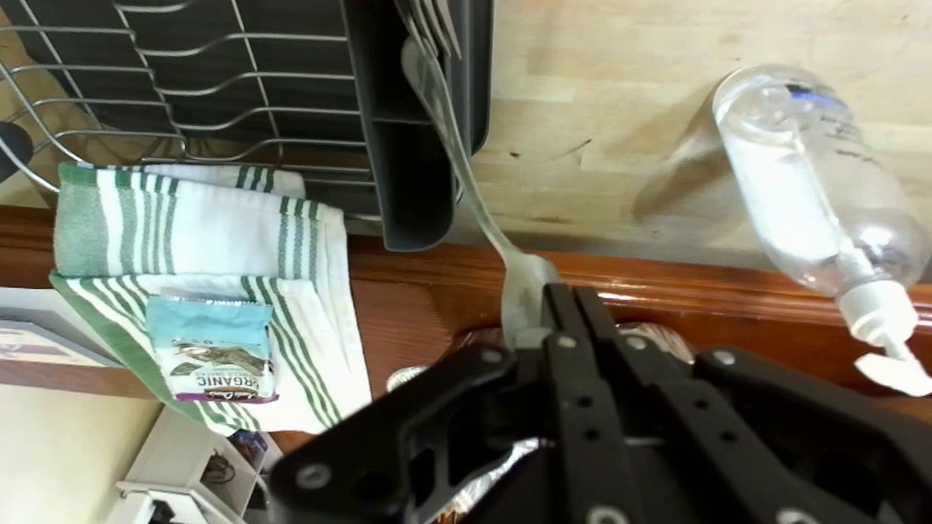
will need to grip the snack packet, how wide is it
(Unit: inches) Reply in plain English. 3.6 inches or so.
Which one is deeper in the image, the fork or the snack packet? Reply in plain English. The snack packet sits farther back.
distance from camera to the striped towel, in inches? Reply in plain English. I'd estimate 16.4 inches.
